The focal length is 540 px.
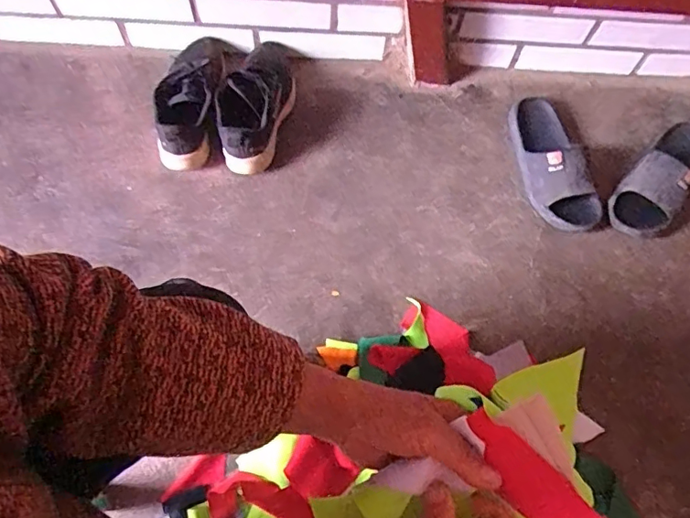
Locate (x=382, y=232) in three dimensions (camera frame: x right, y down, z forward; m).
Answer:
(0.066, -0.047, 0.939)

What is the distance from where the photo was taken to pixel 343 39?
1095mm

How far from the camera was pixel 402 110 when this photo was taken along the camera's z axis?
3.431 feet

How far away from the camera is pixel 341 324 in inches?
34.78

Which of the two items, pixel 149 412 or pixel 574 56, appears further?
pixel 574 56

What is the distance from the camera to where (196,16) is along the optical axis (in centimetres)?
97.8

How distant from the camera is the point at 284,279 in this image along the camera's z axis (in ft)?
2.922

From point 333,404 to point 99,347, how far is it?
153 mm

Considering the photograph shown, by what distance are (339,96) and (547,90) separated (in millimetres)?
404

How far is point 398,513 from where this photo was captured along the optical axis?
1.213 feet

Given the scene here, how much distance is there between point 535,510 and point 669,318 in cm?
68.7

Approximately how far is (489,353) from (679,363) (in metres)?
0.314

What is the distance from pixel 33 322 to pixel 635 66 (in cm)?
111.9

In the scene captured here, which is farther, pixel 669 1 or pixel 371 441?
pixel 669 1

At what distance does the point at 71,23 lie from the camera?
99.8 cm

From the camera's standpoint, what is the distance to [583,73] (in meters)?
1.068

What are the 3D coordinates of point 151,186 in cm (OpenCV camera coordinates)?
(-33.7, -12.7, 94.4)

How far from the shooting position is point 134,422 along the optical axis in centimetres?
34.5

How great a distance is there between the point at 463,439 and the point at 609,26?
0.901m

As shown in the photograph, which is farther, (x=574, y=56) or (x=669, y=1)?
(x=574, y=56)

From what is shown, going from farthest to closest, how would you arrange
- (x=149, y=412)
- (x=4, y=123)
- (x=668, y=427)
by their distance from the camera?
(x=4, y=123) > (x=668, y=427) > (x=149, y=412)

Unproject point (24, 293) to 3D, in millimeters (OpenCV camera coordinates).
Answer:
(-183, 20, 309)

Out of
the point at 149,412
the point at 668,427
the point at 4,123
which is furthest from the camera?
the point at 4,123
